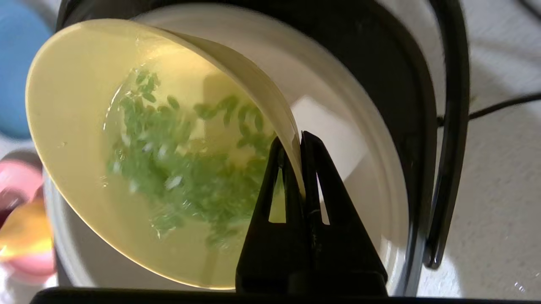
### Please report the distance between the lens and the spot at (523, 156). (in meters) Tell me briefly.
Approximately 0.244 metres.

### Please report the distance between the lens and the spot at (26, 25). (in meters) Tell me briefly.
Approximately 0.377 metres.

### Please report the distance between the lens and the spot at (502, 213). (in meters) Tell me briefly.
Approximately 0.256 metres.

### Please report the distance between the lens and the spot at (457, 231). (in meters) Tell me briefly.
Approximately 0.265 metres.

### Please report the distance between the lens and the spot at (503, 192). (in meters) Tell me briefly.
Approximately 0.253 metres.

